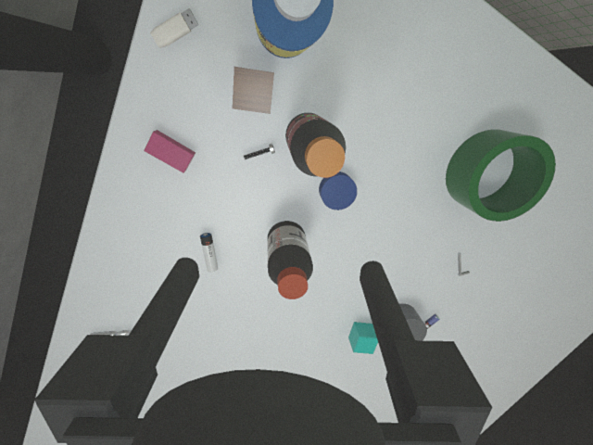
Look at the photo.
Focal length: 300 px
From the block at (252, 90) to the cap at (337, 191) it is 143 mm.
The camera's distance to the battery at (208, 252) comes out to 375 mm.
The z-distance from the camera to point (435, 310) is 469 mm.
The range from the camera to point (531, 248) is 437 mm.
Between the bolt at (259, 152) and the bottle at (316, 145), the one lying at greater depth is the bolt.
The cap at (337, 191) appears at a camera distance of 354 mm.
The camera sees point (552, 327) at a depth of 510 mm.
